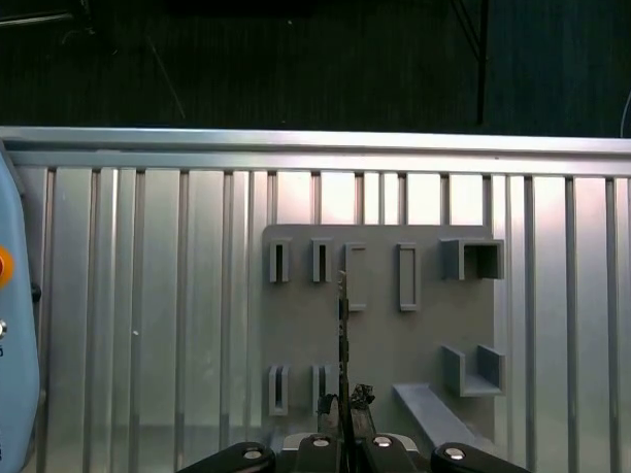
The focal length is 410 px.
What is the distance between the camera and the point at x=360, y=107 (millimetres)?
1183 mm.
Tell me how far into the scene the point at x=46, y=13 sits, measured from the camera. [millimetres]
1079 mm.
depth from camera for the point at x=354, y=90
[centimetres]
118.6 cm.
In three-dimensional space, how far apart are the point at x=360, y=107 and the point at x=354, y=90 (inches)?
2.2 in.
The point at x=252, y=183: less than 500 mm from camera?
Yes.
